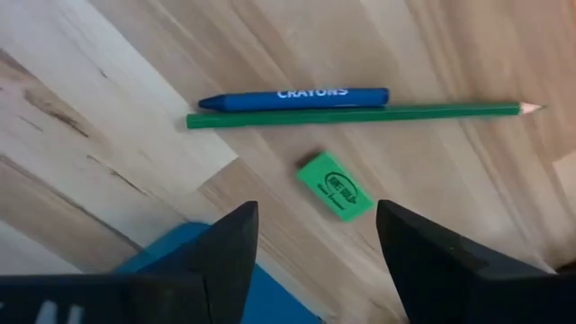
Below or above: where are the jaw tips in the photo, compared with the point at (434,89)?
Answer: The jaw tips appear below the point at (434,89) in the photo.
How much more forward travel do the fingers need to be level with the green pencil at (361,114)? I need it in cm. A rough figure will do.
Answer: It's 4 cm.
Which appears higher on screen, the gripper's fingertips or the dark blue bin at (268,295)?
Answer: The gripper's fingertips are higher in the image.
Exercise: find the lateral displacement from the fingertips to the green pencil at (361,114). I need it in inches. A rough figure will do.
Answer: It's 1 in to the right.
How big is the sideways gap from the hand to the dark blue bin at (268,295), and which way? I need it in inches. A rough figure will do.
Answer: Something like 1 in to the left.
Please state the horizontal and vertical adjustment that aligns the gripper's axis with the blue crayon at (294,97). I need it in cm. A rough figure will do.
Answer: Move the gripper 1 cm to the left and 4 cm up.
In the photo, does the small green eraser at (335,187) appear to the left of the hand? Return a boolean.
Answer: false
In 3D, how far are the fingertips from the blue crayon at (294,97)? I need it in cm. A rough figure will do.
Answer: I estimate 6 cm.
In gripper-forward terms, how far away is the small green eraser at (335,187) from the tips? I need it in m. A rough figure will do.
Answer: 0.05 m.
